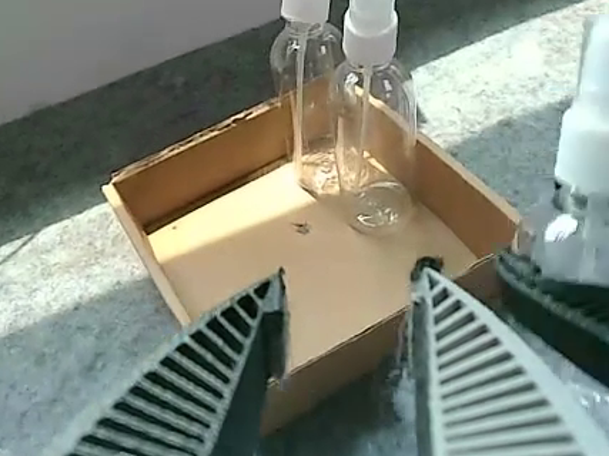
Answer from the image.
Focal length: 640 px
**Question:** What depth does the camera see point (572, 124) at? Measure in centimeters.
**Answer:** 14.7

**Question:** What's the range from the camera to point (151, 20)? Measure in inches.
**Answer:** 17.8

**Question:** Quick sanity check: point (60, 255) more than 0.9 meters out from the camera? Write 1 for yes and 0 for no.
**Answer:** 0

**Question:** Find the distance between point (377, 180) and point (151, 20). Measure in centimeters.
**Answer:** 21.0

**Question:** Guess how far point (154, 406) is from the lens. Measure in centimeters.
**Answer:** 9.7

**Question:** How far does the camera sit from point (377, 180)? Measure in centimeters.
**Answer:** 36.7

